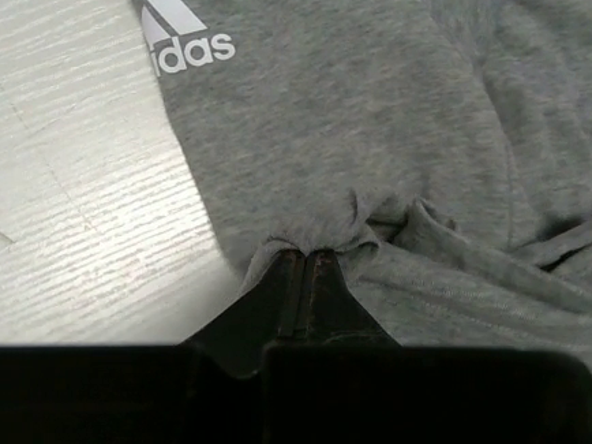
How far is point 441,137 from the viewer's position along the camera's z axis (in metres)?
0.211

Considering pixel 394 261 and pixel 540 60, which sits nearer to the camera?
pixel 394 261

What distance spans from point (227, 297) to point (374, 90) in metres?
0.101

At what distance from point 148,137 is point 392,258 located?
0.347 ft

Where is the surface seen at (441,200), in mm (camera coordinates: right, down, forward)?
(59, -9, 212)

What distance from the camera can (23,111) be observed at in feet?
0.675

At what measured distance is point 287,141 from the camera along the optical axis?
0.693 feet

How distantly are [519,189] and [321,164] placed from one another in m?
0.083

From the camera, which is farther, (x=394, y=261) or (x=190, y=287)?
(x=190, y=287)

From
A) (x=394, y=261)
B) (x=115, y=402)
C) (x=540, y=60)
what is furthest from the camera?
(x=540, y=60)

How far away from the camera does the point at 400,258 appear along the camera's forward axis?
0.188 meters

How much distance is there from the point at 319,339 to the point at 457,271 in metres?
0.121

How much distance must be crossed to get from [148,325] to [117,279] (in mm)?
21

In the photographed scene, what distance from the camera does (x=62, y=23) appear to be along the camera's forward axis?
21.0 centimetres

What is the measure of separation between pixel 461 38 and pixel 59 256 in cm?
18.2

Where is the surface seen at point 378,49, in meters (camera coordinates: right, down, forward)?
(0.033, -0.069, 0.211)

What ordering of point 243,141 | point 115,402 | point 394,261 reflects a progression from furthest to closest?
point 243,141
point 394,261
point 115,402

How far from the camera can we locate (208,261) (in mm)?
213

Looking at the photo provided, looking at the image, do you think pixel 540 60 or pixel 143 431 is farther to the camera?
pixel 540 60

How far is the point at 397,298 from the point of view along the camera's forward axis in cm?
19.0

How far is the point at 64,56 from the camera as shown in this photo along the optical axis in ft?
0.687

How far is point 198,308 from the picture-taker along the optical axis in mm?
211

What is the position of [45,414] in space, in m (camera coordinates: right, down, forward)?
(-0.015, 0.012, 0.034)
